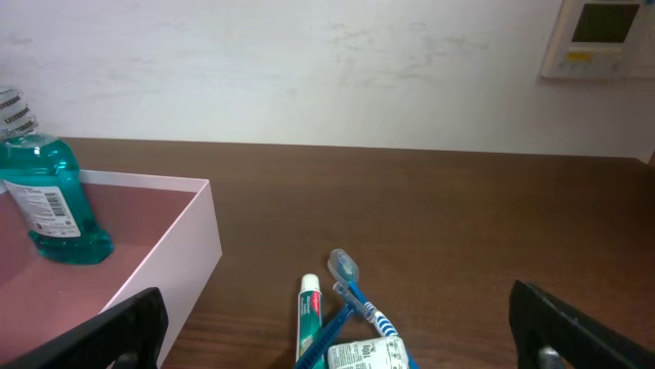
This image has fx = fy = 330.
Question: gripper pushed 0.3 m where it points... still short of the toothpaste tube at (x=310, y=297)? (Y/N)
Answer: N

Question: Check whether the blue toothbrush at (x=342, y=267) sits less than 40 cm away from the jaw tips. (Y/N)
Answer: Y

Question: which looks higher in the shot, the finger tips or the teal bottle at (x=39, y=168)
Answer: the teal bottle at (x=39, y=168)

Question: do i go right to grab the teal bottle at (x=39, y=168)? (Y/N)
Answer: N

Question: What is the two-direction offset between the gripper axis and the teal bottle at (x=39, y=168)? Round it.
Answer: left: 24 cm, then down: 3 cm

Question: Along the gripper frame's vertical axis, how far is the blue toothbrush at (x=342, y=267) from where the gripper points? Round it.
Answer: down: 14 cm

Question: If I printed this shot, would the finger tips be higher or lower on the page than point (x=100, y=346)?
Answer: higher

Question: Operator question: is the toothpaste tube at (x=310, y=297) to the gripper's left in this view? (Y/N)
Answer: Y

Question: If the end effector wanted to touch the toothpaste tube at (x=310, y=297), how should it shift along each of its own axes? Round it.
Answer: left: 1 cm, then down: 13 cm, then forward: 14 cm

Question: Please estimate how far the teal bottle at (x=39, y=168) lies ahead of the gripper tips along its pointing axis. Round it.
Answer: 18 cm

